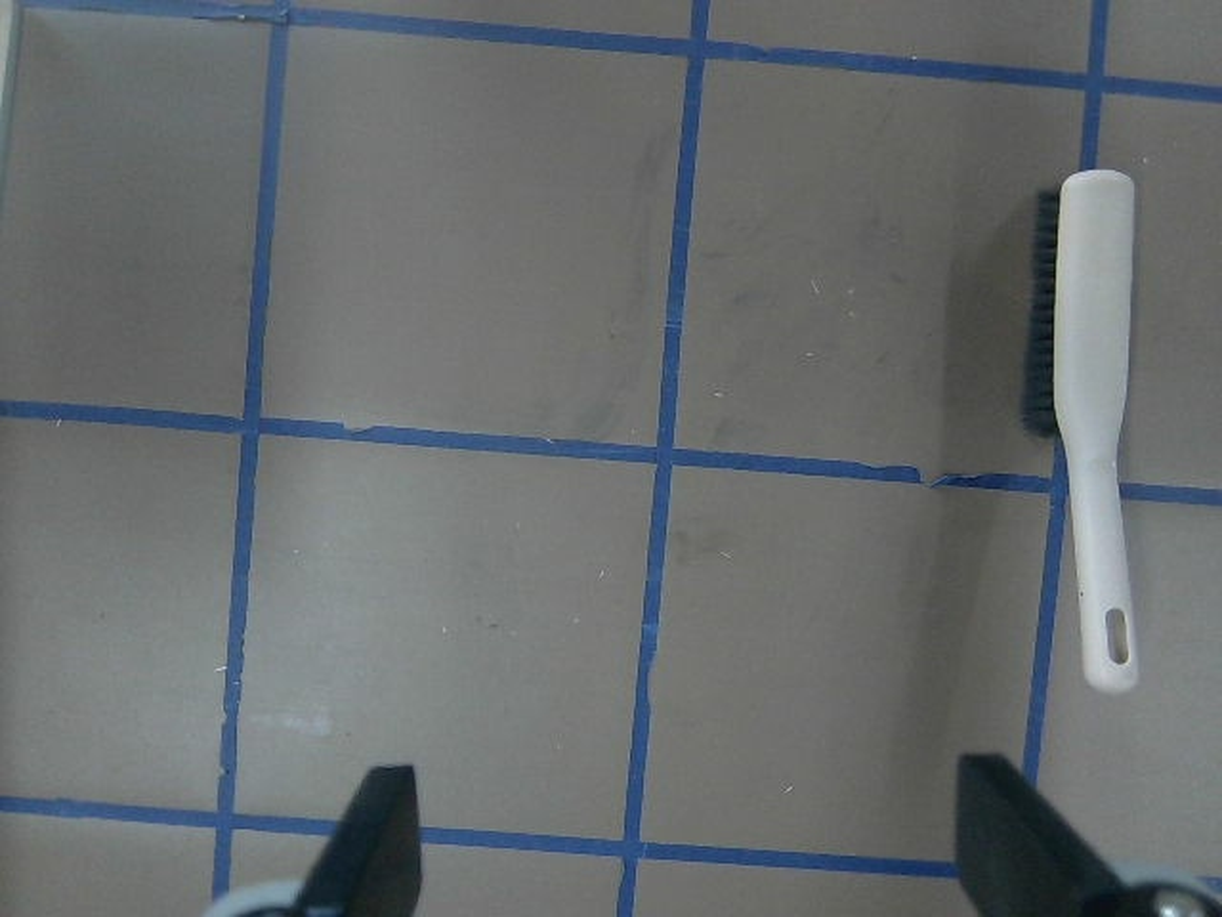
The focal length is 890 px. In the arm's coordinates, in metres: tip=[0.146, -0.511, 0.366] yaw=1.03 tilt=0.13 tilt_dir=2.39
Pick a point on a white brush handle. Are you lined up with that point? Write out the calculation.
White brush handle: at (1096, 199)
Where the gripper would land: (625, 573)
Gap right in the picture ≈ 0.253 m
Gap up in the picture ≈ 0.198 m
Picture right, in the arm's axes = (cos(yaw), sin(yaw)) = (cos(1.03), sin(1.03)) = (0.515, 0.857)
Picture up, in the arm's axes = (-sin(yaw), cos(yaw)) = (-0.857, 0.515)
Move = gap right × picture right + gap up × picture up = 0.253 × (0.515, 0.857) + 0.198 × (-0.857, 0.515) = (-0.039, 0.319) m
Target = tip + move = (0.146, -0.511) + (-0.039, 0.319) = (0.107, -0.192) m
Distance to move = √((-0.039)² + 0.319²) = 0.321 m
Lined up (within 0.02 m)? 0.321 ≥ 0.02, so no
